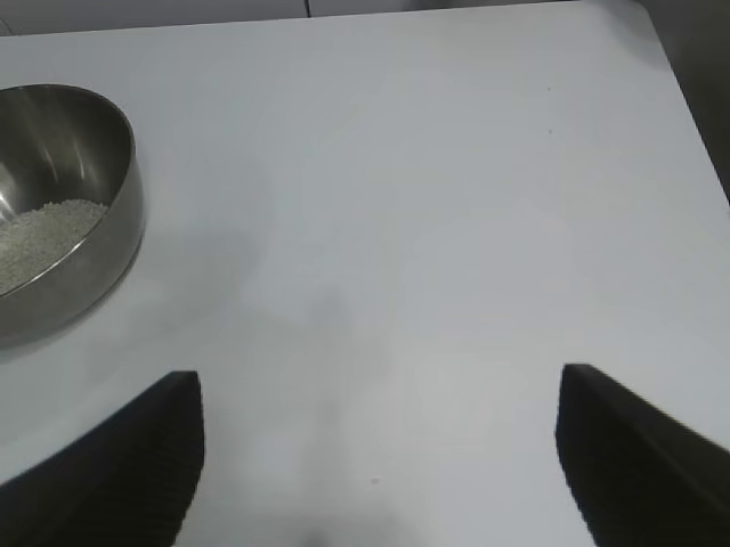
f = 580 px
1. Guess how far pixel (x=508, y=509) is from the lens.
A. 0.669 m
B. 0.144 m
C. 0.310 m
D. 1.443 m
C.
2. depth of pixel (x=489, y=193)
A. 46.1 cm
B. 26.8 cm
A.
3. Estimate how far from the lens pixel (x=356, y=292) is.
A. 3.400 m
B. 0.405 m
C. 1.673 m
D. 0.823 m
B.
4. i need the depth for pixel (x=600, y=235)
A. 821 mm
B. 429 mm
B.
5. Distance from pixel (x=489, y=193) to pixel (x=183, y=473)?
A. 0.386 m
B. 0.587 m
A.
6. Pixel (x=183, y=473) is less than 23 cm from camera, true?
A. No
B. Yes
B.
